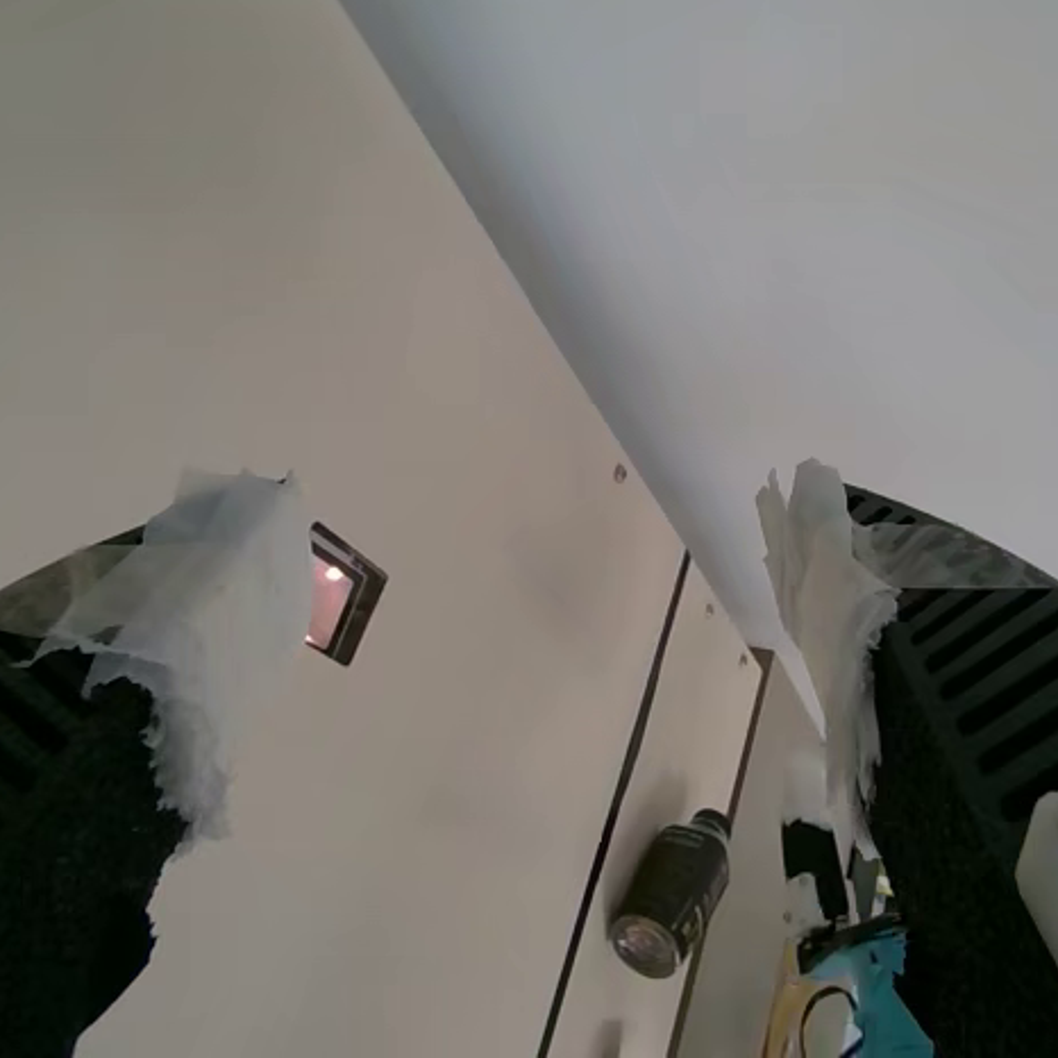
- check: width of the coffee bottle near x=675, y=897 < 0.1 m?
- Yes
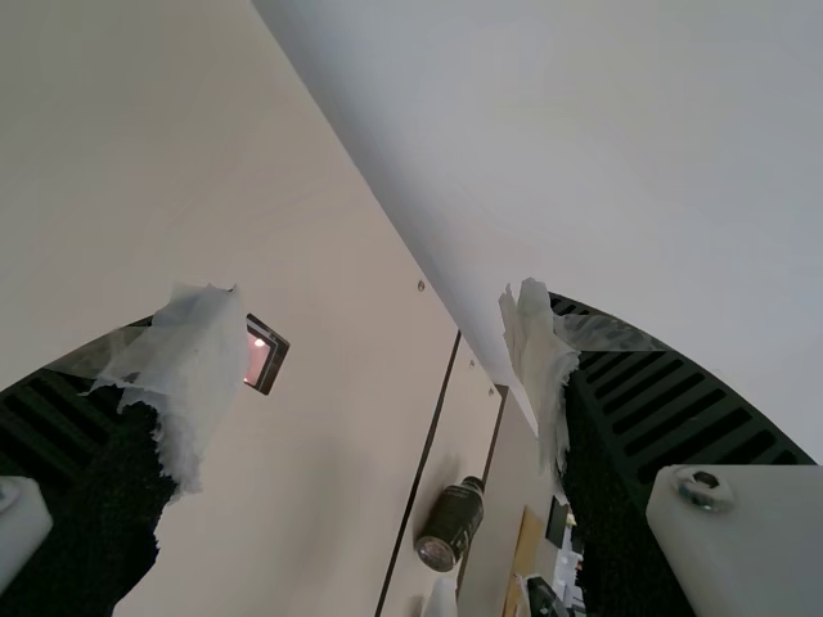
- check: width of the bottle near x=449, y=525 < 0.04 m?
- No
